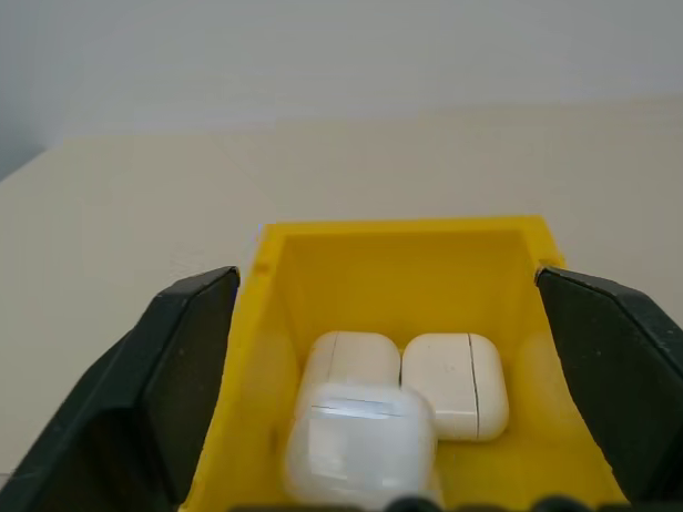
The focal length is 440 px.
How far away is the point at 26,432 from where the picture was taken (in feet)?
0.674

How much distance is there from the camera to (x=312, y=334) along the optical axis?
0.707 feet

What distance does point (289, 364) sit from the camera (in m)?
0.194

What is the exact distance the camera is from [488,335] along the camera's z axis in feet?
0.668

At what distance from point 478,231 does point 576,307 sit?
10.4 centimetres

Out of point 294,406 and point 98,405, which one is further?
point 294,406

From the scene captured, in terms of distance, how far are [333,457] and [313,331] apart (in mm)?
73

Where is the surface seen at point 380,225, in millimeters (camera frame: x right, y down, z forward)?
(18, -14, 200)

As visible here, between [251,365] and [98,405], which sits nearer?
[98,405]

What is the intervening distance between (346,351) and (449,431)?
0.056 meters

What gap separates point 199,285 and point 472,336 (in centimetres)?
15.1

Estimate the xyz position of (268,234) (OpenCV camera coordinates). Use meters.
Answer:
(-0.032, -0.010, 0.196)

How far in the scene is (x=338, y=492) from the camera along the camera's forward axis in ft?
0.478

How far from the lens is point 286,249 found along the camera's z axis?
0.643ft

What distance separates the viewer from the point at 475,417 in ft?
0.553

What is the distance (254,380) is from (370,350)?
0.065 m

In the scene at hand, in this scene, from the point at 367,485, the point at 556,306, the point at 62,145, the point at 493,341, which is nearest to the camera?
the point at 556,306

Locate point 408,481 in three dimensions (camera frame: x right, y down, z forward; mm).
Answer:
(23, 76, 145)

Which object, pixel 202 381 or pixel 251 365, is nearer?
pixel 202 381

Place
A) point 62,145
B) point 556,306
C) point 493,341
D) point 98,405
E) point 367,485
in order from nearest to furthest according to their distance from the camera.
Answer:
point 98,405, point 556,306, point 367,485, point 493,341, point 62,145

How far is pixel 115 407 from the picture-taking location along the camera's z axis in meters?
0.057

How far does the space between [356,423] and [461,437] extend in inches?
1.84

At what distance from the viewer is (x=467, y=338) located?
0.650ft
